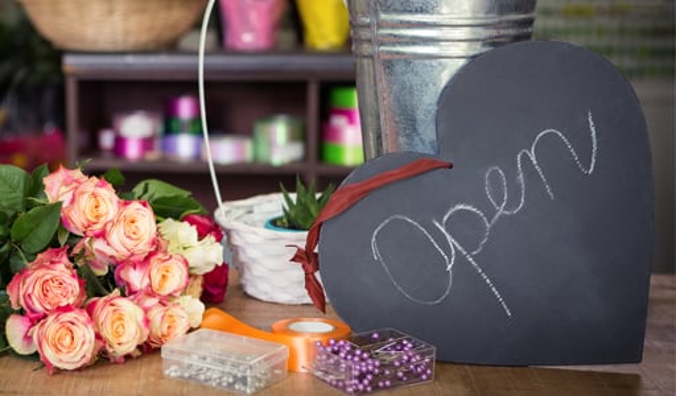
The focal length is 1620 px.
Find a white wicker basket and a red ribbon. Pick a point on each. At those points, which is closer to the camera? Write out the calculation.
White wicker basket: at (263, 250), depth ≈ 139.5 cm
Red ribbon: at (343, 205), depth ≈ 126.2 cm
Comparison: 126.2 < 139.5
Closer to the camera: red ribbon
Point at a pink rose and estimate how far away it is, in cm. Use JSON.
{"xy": [46, 285], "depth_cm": 123.5}
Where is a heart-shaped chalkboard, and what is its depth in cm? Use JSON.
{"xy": [511, 218], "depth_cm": 127.7}
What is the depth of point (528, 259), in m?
1.28
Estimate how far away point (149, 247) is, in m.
1.27
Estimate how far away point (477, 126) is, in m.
1.27
